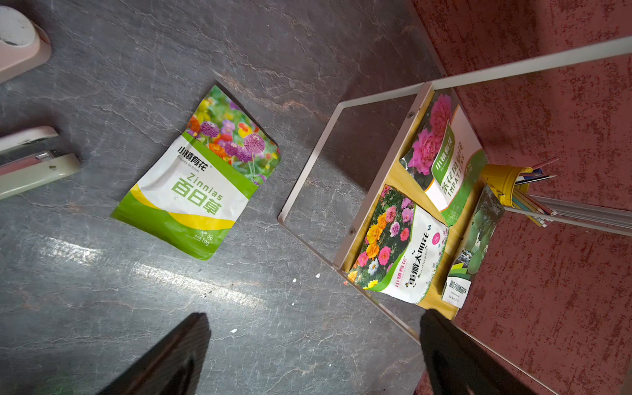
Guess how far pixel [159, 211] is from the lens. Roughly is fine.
approximately 261 mm
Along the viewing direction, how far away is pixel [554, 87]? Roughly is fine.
approximately 421 mm
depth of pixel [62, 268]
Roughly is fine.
approximately 231 mm
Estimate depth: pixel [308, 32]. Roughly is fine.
approximately 314 mm
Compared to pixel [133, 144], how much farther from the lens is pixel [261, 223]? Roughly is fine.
approximately 94 mm
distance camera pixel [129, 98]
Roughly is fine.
approximately 232 mm
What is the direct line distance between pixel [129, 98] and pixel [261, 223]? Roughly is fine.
approximately 204 mm
